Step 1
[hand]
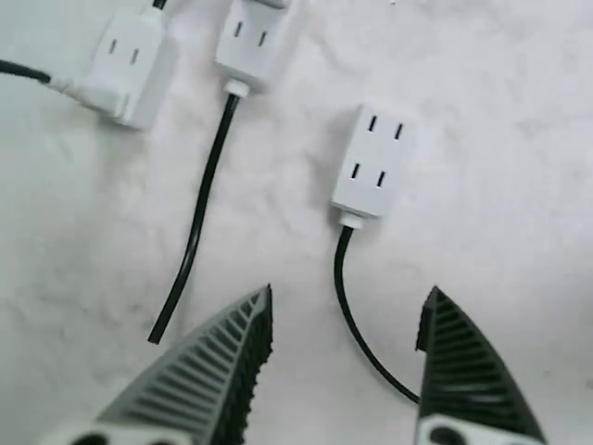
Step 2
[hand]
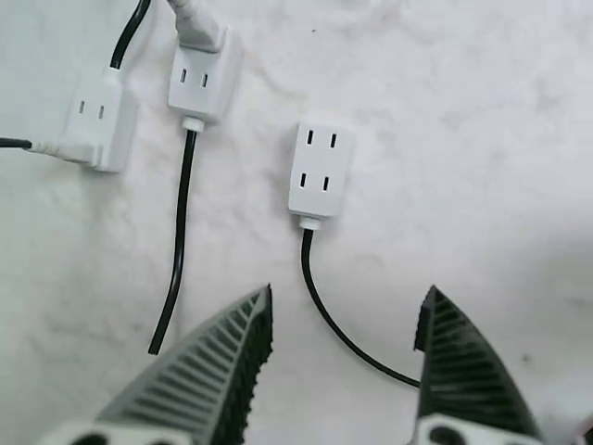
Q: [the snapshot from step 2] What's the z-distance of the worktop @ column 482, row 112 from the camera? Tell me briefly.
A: Around 205 mm.
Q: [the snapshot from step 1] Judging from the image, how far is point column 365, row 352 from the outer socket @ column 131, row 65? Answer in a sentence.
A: They're about 170 mm apart.
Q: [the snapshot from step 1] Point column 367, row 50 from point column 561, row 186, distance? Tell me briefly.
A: 103 mm
